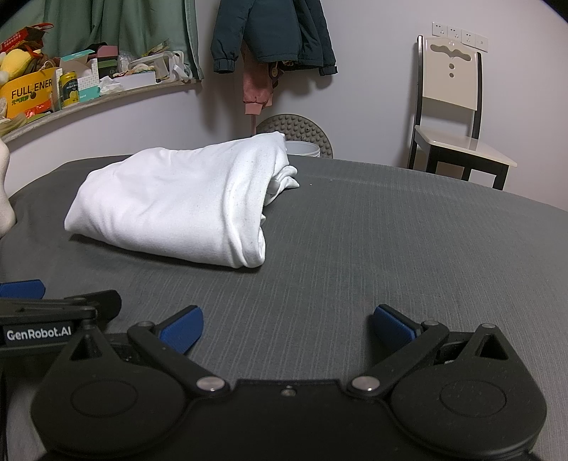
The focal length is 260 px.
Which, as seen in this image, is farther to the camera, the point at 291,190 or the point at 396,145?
the point at 396,145

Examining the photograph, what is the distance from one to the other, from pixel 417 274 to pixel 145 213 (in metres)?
0.20

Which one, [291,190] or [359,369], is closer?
[359,369]

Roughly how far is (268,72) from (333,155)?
59.7 cm

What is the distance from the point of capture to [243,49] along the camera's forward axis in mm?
858

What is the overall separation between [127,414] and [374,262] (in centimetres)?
16.5

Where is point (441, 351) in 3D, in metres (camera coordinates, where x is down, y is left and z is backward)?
(0.037, -0.053, -0.076)

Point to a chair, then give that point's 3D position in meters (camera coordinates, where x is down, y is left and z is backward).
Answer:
(451,106), at (-0.697, -0.807, -1.006)

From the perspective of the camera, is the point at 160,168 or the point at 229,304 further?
the point at 160,168

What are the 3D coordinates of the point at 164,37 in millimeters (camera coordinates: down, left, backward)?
(-875, 522, -753)

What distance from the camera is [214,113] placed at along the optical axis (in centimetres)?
119.1

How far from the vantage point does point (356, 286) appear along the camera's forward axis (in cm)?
15.8

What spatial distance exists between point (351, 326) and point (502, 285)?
13.0 cm

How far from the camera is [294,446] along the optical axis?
0.04 m

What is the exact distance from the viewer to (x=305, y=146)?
3.830 feet

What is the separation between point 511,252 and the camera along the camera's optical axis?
0.596ft

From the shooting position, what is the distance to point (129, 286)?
158 millimetres

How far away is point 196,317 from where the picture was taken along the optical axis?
0.12 m
